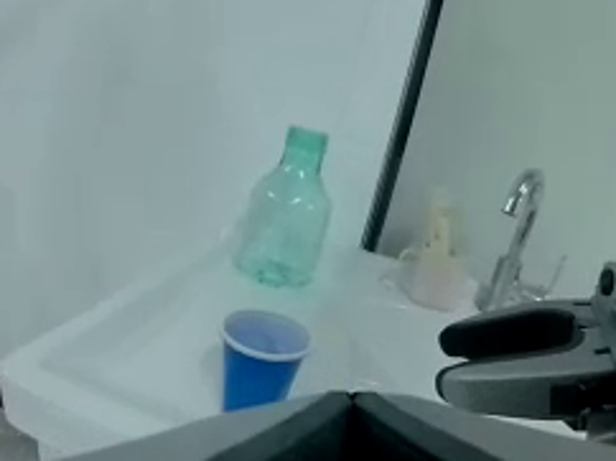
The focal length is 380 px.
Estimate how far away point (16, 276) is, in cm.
81.6
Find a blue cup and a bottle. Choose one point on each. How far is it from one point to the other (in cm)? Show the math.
Blue cup: at (263, 347), depth ≈ 29.0 cm
Bottle: at (281, 243), depth ≈ 56.5 cm
Gap in the image plane ≈ 6.7 cm
Depth gap = 56.5 - 29.0 = 27.5 cm
Total distance = √(gap in the image plane² + depth gap²) = √(6.7² + 27.5²) = 28.3 cm
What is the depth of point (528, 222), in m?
0.617
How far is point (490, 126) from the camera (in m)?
0.789
